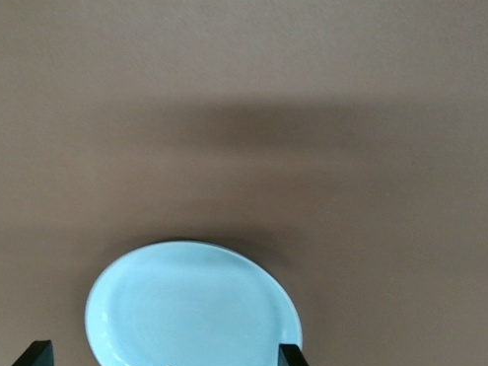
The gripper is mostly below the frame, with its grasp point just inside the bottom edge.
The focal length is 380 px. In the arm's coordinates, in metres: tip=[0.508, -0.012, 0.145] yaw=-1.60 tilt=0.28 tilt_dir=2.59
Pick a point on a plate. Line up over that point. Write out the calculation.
Plate: at (188, 321)
Where the gripper would land: (206, 222)
Offset right in the picture ≈ -0.015 m
Offset up in the picture ≈ -0.093 m
Picture right, in the arm's axes = (cos(yaw), sin(yaw)) = (cos(-1.60), sin(-1.60)) = (-0.029, -1.000)
Picture up, in the arm's axes = (-sin(yaw), cos(yaw)) = (1.000, -0.029)
Move = offset right · picture right + offset up · picture up = -0.015 · (-0.029, -1.000) + (-0.093) · (1.000, -0.029) = (-0.093, 0.018) m
Goal = tip + move = (0.508, -0.012) + (-0.093, 0.018) = (0.415, 0.006) m
Length of the move = √((-0.093)² + 0.018²) = 0.095 m
Lined up already (within 0.02 m)? 0.095 ≥ 0.02, so no
